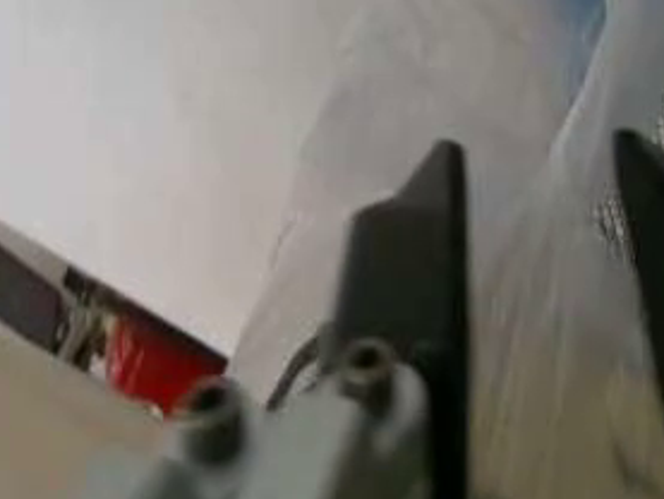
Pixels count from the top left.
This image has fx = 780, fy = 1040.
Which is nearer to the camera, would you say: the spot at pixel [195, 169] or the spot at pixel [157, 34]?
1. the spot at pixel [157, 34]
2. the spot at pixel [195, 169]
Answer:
1. the spot at pixel [157, 34]
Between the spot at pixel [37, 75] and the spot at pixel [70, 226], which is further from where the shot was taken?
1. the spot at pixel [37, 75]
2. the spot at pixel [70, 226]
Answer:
2. the spot at pixel [70, 226]
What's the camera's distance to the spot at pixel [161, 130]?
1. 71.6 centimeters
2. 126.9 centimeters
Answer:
1. 71.6 centimeters
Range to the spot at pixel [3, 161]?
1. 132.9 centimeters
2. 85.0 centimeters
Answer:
2. 85.0 centimeters
